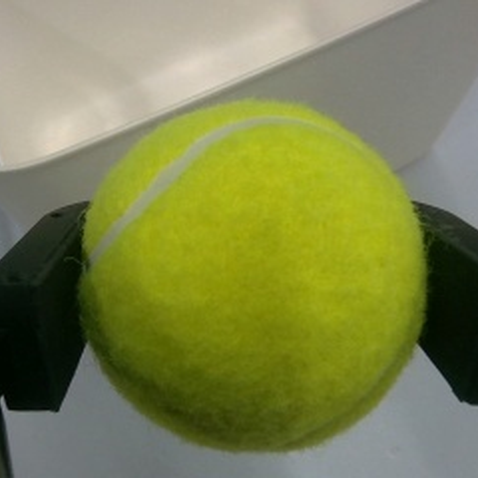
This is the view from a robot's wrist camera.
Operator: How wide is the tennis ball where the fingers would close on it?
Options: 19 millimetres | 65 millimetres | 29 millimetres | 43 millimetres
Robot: 65 millimetres
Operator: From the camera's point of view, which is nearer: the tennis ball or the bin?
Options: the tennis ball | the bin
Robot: the tennis ball
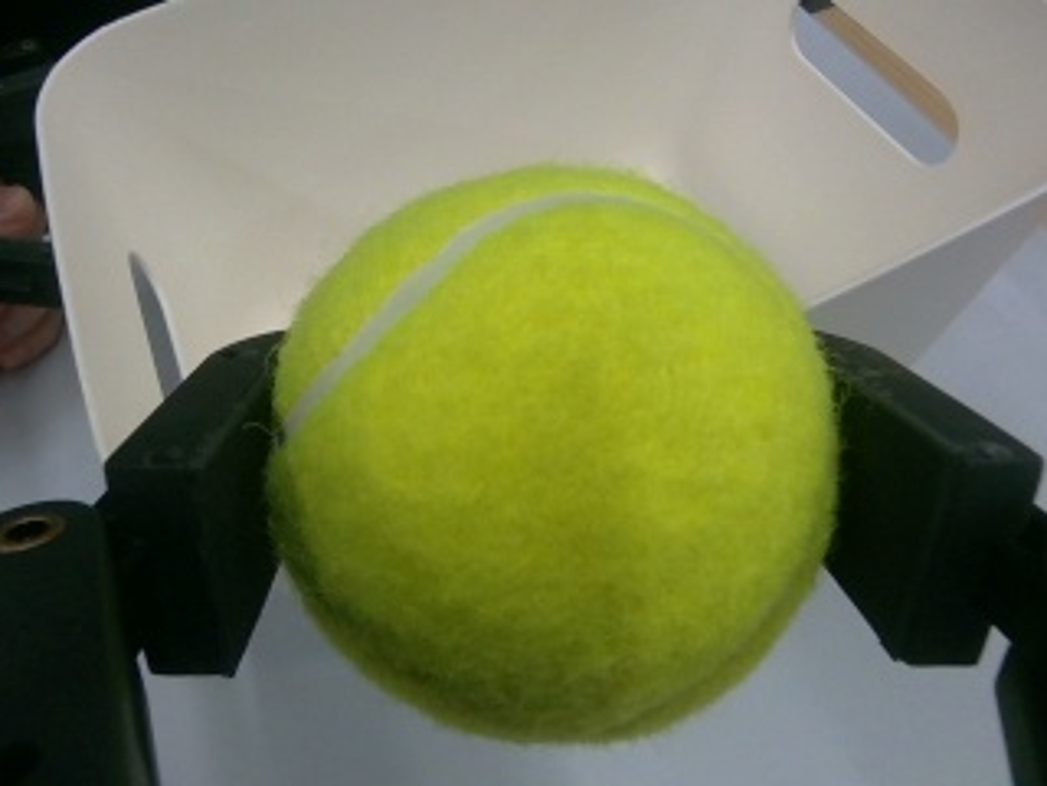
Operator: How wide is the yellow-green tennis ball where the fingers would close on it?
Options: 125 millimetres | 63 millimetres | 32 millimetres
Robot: 63 millimetres
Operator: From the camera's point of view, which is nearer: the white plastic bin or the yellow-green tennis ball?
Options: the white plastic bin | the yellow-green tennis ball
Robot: the yellow-green tennis ball
